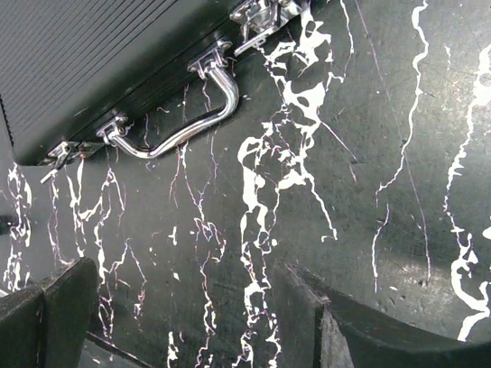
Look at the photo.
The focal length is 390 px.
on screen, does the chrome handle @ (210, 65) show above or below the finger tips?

above

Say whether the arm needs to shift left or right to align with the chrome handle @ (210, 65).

right

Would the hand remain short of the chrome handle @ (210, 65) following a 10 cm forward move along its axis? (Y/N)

Y

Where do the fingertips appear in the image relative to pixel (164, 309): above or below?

above

